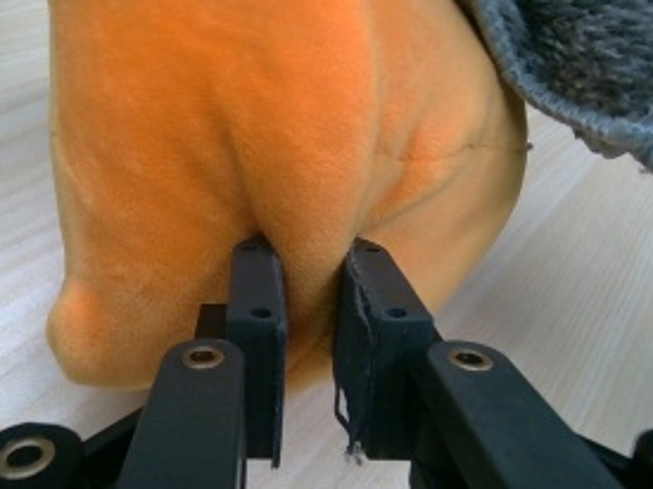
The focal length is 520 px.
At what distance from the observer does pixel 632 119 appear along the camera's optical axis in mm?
105

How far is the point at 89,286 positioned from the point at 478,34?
0.296ft

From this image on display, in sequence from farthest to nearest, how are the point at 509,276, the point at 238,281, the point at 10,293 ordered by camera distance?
the point at 509,276
the point at 10,293
the point at 238,281

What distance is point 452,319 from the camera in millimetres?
206

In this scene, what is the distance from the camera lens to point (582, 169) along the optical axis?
12.62 inches

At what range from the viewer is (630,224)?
0.975ft

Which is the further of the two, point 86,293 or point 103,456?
point 86,293

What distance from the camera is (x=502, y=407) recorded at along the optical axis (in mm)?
63

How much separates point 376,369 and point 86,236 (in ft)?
0.188

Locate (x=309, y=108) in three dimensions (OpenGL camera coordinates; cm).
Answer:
(-0.3, 2.2, -8.4)

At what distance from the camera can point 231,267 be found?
88 mm

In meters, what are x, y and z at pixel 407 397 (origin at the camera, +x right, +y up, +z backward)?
(0.012, -0.023, -0.078)

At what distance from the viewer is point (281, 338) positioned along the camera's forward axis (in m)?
0.075

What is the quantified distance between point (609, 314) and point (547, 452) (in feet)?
0.690

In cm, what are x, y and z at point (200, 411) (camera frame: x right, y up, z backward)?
(-1.5, -2.0, -5.9)

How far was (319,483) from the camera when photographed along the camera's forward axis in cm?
14.4

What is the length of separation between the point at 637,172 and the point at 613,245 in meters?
0.090

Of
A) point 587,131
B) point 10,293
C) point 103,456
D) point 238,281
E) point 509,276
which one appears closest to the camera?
point 103,456

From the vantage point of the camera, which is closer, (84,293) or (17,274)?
(84,293)

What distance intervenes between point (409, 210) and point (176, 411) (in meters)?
0.067

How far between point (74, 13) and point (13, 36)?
171 mm

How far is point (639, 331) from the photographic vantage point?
0.241 m

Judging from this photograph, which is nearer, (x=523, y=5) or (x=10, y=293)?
(x=523, y=5)
